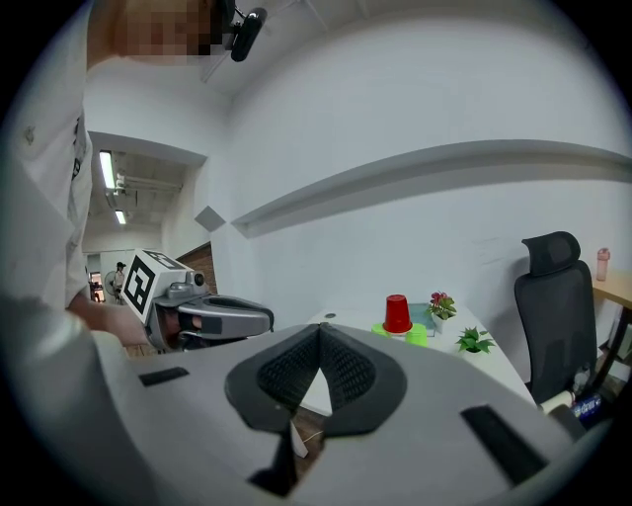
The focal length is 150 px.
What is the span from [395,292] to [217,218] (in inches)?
55.41

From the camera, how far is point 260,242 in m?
1.183

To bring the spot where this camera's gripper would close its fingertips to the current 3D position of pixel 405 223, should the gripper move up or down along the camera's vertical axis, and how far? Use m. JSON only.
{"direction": "up", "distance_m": 0.190}

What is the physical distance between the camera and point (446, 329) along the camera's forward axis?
0.413 meters

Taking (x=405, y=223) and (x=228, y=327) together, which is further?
(x=405, y=223)

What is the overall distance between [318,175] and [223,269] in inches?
44.11

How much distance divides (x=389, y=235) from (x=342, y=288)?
39.7cm

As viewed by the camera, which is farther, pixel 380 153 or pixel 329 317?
pixel 329 317

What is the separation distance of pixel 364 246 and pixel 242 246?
3.349 feet

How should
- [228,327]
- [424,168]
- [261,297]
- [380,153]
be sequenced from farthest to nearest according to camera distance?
[261,297] > [424,168] > [380,153] > [228,327]

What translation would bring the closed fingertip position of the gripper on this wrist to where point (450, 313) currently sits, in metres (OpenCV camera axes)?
(0.470, 0.168, 0.300)

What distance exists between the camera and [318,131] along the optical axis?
695mm

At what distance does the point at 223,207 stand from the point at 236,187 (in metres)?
0.199

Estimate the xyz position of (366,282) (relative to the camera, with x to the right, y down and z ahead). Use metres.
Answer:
(0.255, 0.167, 0.788)

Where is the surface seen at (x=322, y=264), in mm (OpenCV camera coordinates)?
(15, 79, 914)

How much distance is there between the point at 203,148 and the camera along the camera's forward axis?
96.9 cm

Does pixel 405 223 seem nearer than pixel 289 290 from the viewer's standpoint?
Yes

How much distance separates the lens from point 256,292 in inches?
49.41

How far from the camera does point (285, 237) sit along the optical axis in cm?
104.0

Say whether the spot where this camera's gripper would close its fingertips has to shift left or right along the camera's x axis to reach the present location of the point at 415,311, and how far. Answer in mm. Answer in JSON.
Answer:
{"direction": "right", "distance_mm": 437}

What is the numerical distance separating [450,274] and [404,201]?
0.425 m

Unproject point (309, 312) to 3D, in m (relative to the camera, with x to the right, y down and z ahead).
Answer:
(-0.072, 0.423, 0.988)

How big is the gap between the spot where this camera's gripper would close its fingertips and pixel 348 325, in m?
0.650

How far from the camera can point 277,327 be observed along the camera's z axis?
116.1 cm

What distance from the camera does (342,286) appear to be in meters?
0.860

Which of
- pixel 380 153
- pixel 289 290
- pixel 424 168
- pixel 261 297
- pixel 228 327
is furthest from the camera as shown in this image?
pixel 261 297

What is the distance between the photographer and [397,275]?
709mm
